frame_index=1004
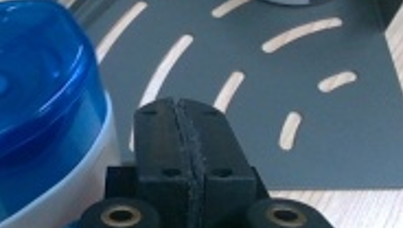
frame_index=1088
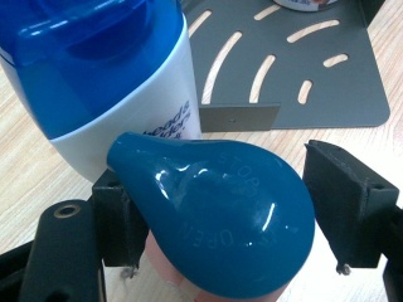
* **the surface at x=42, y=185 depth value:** 8.5 inches.
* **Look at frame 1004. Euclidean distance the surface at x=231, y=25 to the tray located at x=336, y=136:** 3.7 inches.
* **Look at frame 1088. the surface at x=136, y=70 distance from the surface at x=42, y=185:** 7.3 inches.
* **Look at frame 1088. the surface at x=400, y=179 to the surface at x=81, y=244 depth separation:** 5.6 inches.
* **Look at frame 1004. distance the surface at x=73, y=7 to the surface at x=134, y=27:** 1.6 inches.
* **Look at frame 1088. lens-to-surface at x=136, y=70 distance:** 2.9 inches.
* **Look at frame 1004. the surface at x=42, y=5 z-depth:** 3.7 inches.
